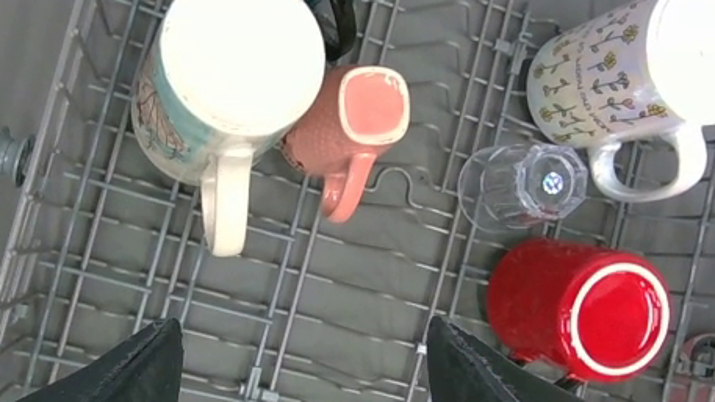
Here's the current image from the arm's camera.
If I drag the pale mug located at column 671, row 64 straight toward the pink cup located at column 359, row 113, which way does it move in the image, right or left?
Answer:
Left.
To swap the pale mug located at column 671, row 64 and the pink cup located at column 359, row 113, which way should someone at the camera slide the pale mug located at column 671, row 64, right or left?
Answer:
Left.
